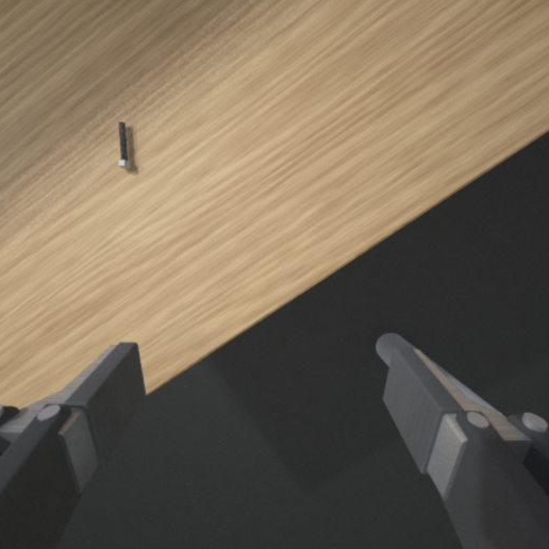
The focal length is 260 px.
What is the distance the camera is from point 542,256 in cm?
79.1

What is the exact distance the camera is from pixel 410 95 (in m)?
0.19

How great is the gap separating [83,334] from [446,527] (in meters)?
1.26

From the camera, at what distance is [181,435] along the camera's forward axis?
893 millimetres

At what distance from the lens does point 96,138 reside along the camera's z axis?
201 mm

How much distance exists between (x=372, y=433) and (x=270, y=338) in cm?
45.2

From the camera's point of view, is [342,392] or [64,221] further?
[342,392]

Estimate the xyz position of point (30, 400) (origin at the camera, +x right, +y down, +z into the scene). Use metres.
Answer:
(-0.214, 0.110, 0.226)

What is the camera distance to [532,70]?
0.19 meters

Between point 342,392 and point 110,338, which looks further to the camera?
point 342,392

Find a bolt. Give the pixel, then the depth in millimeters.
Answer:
(123,149), 195 millimeters

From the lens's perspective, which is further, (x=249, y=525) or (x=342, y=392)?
(x=249, y=525)

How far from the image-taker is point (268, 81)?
0.630 ft

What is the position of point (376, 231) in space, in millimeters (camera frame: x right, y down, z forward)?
(77, -34, 201)

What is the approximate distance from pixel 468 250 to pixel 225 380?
0.86 metres

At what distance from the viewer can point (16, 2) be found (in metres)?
0.19

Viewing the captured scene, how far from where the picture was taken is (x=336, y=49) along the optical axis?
18.8 cm

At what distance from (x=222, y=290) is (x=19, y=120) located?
0.696ft
